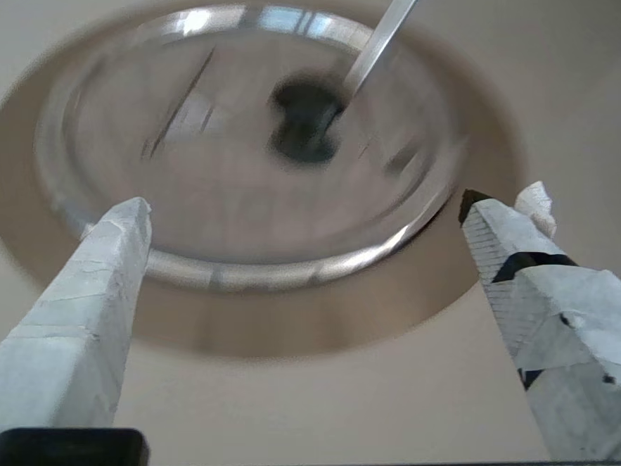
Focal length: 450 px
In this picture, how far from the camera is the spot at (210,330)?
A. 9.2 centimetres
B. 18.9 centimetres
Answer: B.
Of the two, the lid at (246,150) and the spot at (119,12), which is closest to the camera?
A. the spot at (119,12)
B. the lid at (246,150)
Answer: B.
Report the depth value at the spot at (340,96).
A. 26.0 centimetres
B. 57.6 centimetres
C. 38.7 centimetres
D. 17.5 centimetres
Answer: A.
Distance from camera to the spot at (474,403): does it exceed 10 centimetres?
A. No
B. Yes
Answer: B.
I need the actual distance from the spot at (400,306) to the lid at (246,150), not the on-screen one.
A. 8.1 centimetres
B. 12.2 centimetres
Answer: B.
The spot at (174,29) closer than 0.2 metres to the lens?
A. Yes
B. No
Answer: B.
